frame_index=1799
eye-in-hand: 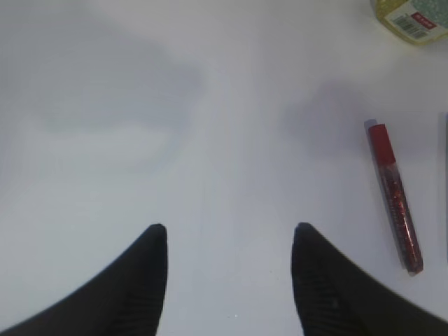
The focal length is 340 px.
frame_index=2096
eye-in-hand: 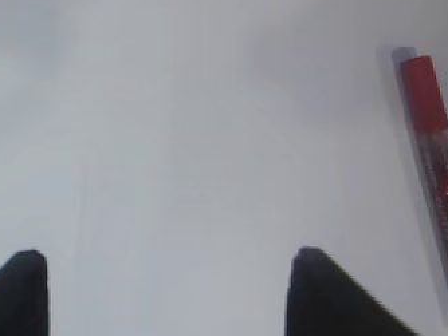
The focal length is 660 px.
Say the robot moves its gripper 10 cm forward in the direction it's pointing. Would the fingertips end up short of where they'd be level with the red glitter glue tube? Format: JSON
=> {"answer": true}
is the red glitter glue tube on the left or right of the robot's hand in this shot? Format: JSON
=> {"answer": "right"}
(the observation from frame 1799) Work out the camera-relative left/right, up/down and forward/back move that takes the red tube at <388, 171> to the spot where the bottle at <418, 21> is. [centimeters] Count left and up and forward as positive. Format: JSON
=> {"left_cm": -1.1, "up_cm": 11.1, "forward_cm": -2.3}
